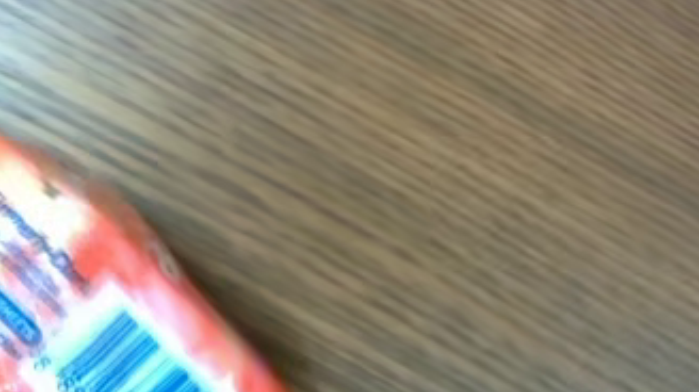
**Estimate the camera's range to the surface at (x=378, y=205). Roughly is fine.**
0.14 metres

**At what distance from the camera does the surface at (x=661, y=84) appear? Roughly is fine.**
0.16 metres

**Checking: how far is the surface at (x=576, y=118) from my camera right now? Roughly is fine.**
0.15 metres

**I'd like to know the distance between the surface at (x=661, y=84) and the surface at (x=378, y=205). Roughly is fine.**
0.07 metres

